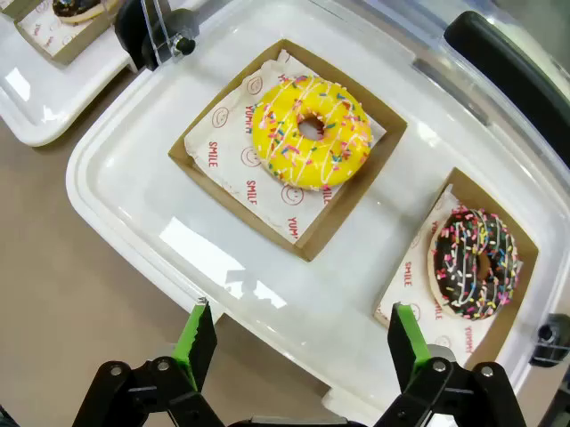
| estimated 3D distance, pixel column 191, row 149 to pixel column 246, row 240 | 8.3 centimetres. |
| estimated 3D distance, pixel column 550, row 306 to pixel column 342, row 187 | 25.7 centimetres. |
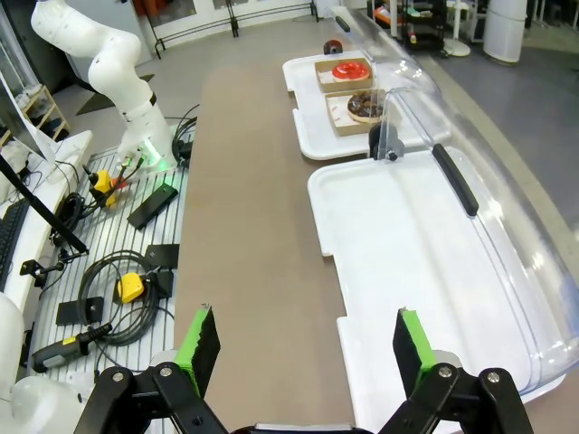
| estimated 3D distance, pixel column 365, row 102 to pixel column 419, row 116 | 32.9 centimetres. |
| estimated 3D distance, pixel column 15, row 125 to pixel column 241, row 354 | 94.1 centimetres. |
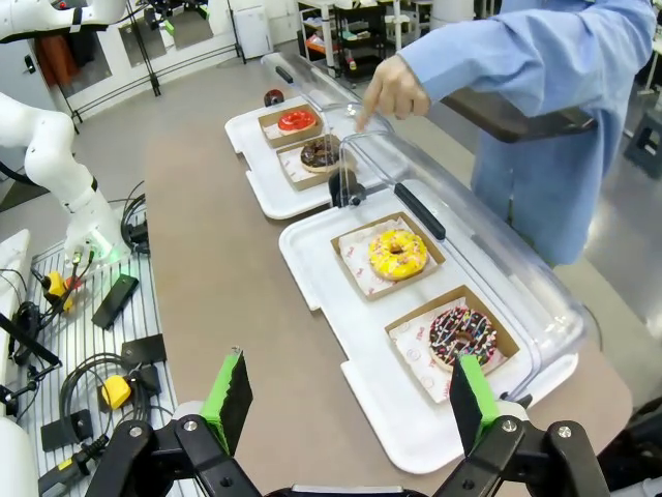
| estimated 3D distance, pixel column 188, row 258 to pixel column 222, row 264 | 7.9 centimetres. |
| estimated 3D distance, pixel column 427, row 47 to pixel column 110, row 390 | 77.6 centimetres. |
